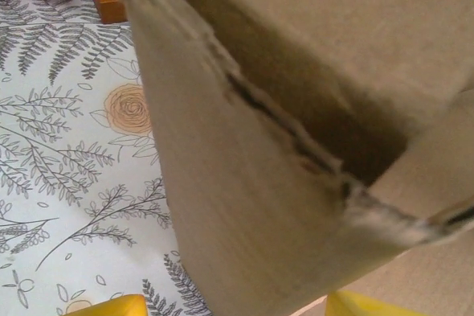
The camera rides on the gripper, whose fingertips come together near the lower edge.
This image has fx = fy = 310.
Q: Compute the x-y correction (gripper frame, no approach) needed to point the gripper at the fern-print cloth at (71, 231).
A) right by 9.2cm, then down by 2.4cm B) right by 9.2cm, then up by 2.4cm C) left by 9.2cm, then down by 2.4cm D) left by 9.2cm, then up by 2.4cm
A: C
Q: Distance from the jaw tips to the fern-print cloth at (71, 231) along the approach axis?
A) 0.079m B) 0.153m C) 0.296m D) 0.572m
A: A
